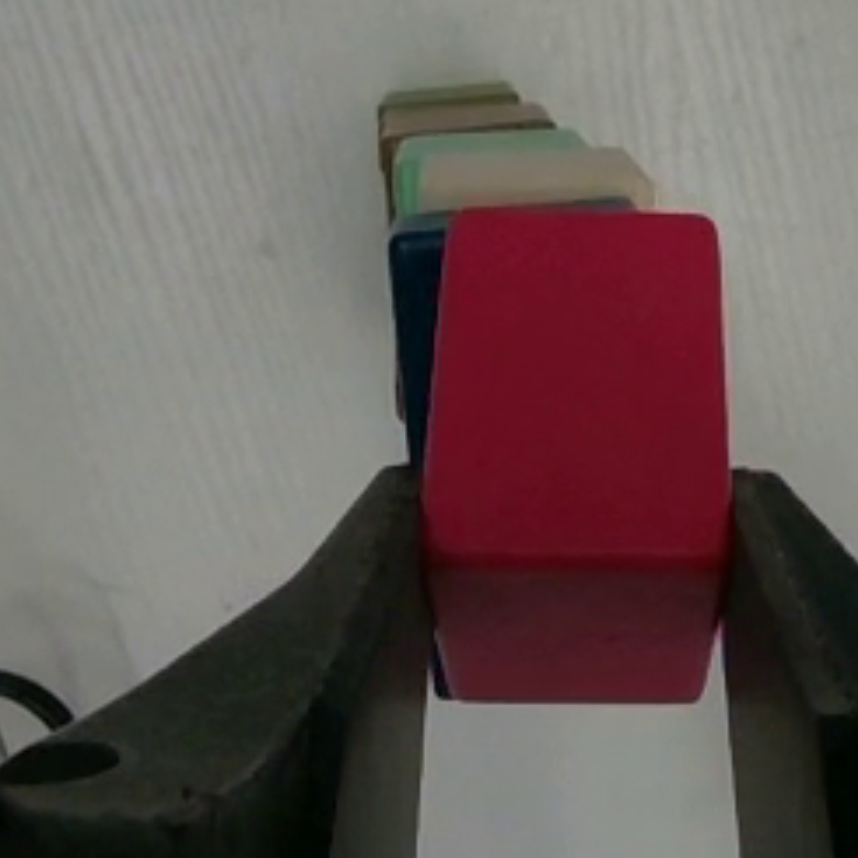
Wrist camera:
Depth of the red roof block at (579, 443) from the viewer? 5.4 in.
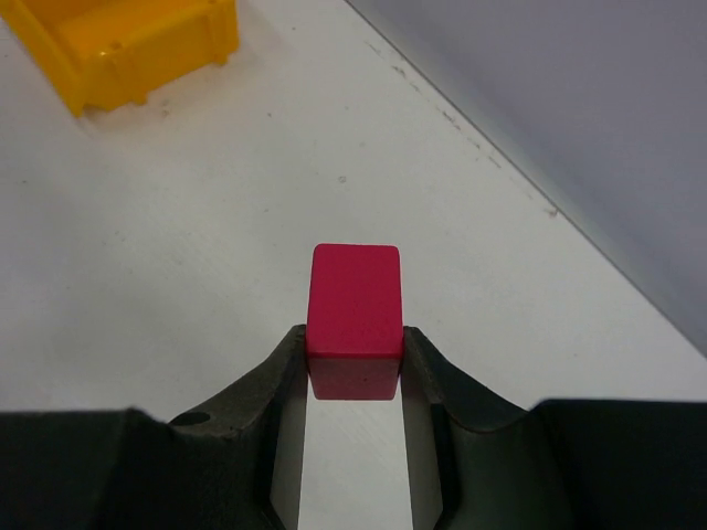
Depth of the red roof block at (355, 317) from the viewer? 5.2 in.
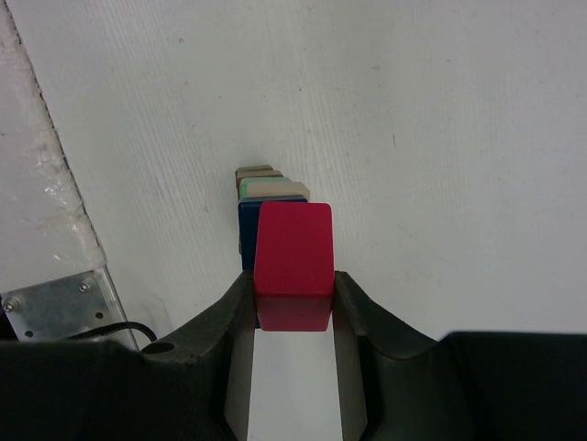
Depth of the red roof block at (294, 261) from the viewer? 5.4 in.
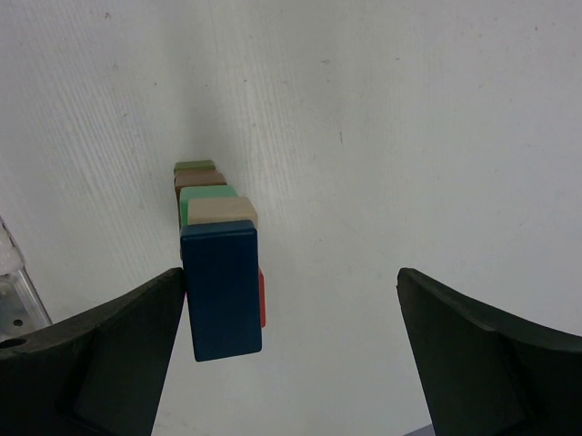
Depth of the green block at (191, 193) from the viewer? 7.4 in.
